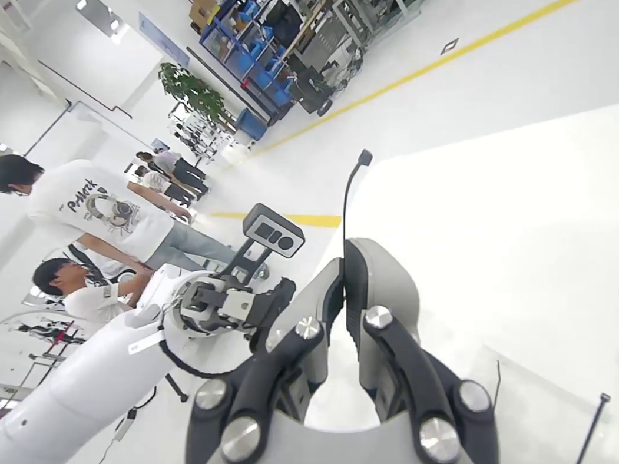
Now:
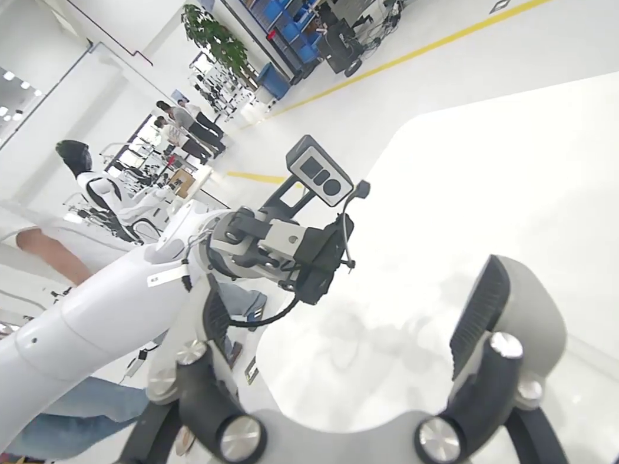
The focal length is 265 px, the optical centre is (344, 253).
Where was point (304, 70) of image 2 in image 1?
[279, 112]
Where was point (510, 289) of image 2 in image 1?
moved
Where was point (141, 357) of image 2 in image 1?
[130, 417]
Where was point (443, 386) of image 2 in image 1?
hidden
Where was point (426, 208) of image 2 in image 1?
[396, 247]
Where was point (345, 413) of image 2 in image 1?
hidden
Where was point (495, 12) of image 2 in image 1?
[445, 53]
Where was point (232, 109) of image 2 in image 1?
[213, 152]
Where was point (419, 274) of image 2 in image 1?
hidden
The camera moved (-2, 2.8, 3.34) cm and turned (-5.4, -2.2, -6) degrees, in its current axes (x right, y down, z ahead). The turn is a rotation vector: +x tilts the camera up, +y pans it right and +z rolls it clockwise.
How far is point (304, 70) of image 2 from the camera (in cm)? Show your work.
Same point in image 1: (279, 112)
Lens distortion: small
With the camera's turn undone = (279, 112) rotated by (5.4, 2.2, 6) degrees = (303, 74)
Parallax in y = 74 - 70 = 4 px, too small to triangulate
Estimated depth ≈ 459.8 cm
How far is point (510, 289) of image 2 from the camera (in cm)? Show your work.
Same point in image 1: it moved, so can't triangulate
Estimated depth ≈ 8.0 cm
